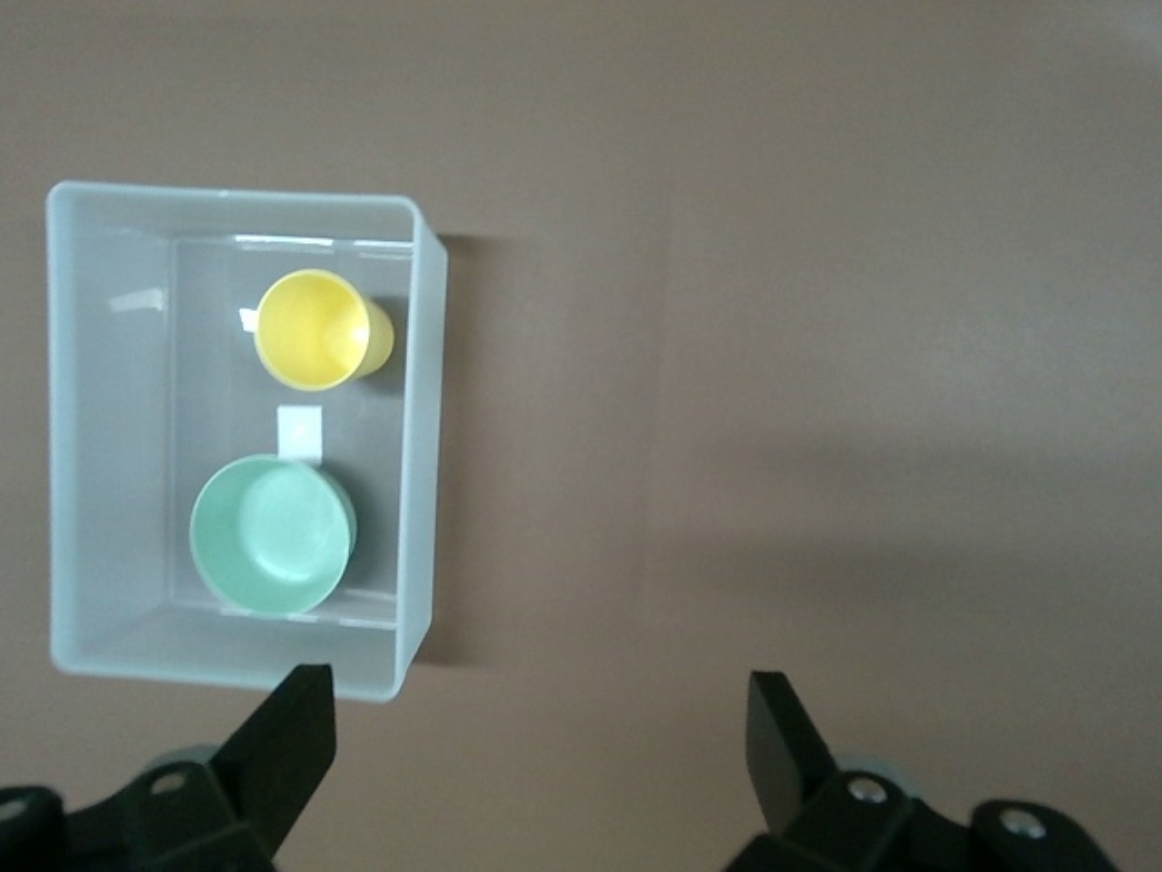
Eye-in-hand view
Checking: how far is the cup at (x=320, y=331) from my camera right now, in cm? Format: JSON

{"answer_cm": 53}

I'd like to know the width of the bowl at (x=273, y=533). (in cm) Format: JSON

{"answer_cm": 12}

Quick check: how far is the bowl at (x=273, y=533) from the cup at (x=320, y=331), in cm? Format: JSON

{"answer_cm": 17}

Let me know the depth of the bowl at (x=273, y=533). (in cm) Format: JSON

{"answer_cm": 56}

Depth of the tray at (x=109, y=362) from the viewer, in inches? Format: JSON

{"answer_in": 20}

